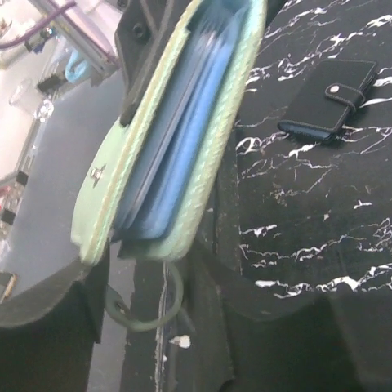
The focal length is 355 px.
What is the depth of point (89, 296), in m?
0.103
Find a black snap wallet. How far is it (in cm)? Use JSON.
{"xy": [326, 98], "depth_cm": 41.7}
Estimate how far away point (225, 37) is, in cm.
8.6
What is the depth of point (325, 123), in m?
0.401
